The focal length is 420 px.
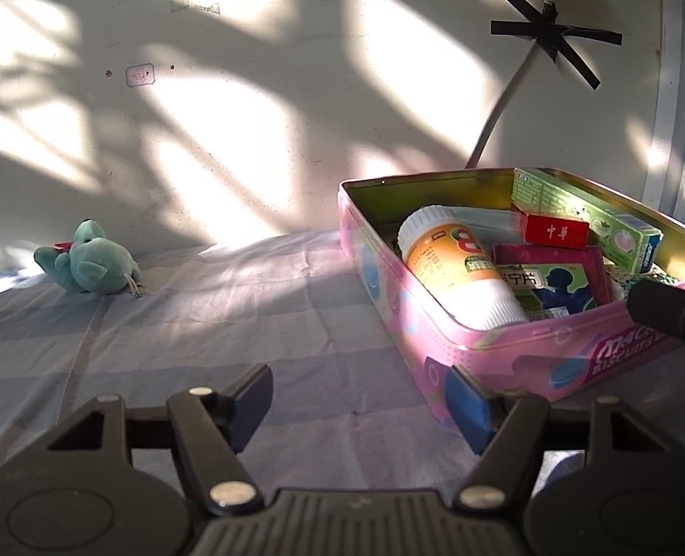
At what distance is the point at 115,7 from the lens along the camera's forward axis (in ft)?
1.151

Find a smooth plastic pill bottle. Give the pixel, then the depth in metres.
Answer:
(453, 267), 0.236 metres

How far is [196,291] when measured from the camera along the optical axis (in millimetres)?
400

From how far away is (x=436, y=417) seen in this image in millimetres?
246

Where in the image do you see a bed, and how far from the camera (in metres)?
(198,318), 0.357 metres

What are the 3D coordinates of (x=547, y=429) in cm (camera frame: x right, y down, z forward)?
(4.7, 3.5, 8.4)

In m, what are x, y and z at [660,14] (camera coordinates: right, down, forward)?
(0.514, -0.429, 0.436)

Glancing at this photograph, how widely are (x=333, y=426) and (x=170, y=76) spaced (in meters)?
0.402

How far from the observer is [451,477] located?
8.17 inches

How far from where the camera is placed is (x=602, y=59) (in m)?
0.470

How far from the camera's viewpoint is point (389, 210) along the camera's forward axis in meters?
0.497

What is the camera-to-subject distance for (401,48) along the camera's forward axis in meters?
0.438

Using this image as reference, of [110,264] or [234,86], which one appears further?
[234,86]

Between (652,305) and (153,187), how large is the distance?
50.1cm

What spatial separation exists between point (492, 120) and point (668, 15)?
15.67 inches

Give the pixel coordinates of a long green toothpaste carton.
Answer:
(589,219)

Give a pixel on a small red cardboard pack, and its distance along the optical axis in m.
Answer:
(555, 232), 0.312 m

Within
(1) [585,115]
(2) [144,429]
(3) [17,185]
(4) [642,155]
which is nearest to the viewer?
(2) [144,429]

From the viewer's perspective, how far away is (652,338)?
0.244 metres

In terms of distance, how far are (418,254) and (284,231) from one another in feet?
0.976

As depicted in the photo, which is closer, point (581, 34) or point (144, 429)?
point (144, 429)

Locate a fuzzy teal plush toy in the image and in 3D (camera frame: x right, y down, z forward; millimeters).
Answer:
(90,267), at (-240, -9, 352)

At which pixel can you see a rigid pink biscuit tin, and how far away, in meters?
[481,341], 0.206 meters
